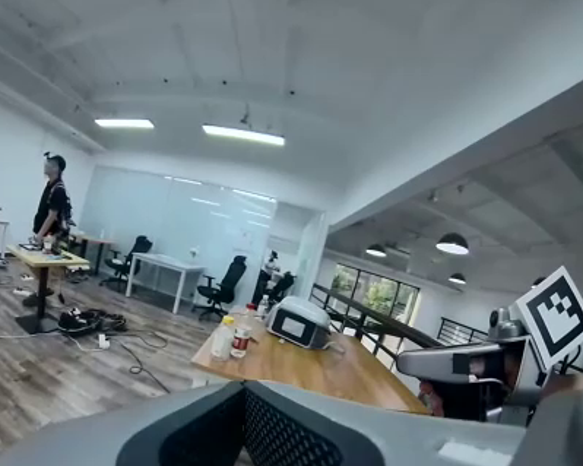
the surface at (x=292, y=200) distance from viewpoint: 428 cm
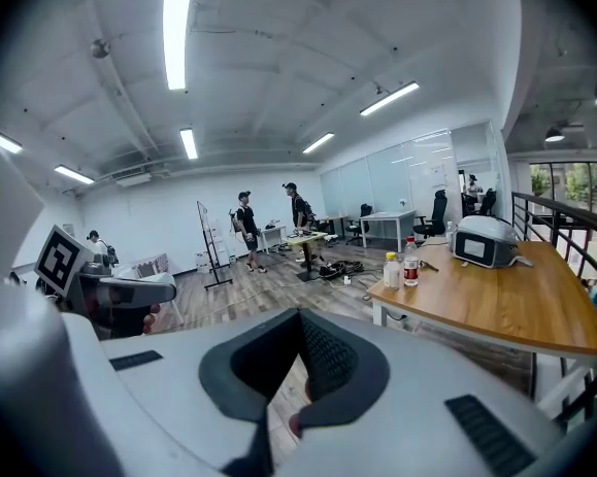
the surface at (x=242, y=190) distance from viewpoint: 479 cm
